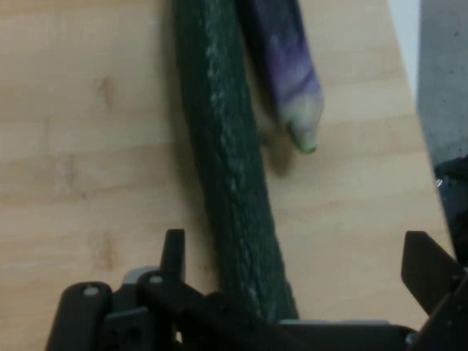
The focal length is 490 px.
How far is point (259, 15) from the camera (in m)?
0.282
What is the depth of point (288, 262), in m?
0.281
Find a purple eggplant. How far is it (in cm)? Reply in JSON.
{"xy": [274, 52], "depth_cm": 27.7}
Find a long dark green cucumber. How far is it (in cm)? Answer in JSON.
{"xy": [226, 139], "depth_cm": 26.1}
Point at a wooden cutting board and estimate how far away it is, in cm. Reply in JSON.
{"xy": [48, 124], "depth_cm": 29.5}
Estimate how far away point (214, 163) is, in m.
0.262
